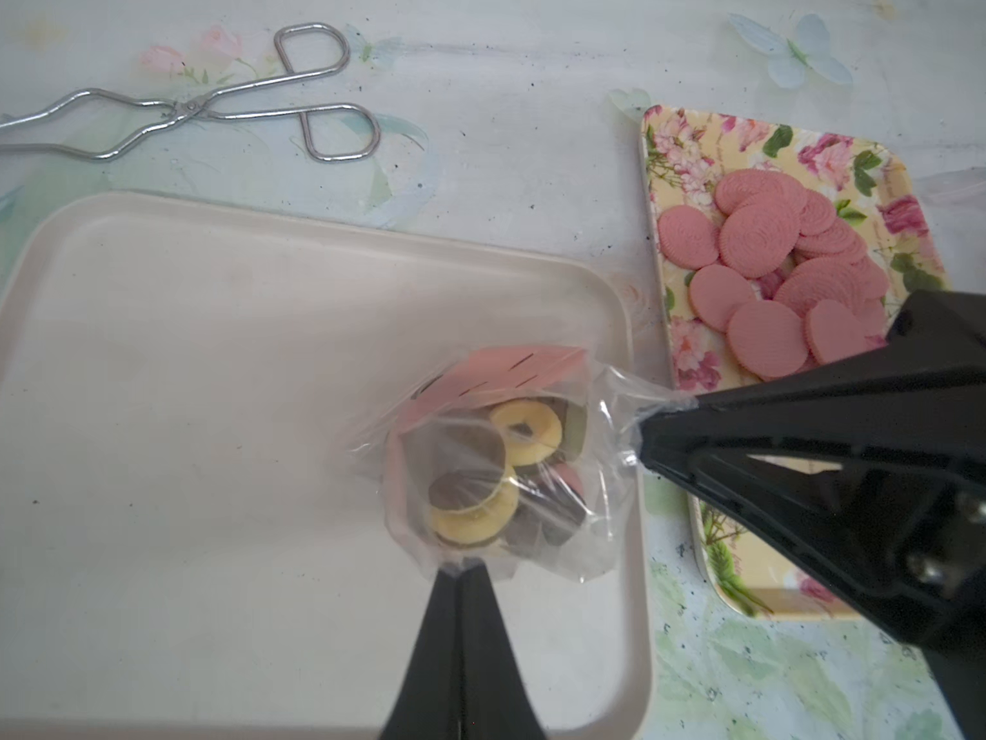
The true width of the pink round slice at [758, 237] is 4.3 cm.
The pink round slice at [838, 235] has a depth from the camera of 28.3 cm.
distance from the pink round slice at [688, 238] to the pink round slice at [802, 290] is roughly 7.4 cm
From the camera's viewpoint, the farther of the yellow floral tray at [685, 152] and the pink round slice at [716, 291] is the yellow floral tray.
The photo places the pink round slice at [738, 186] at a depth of 29.9 cm.
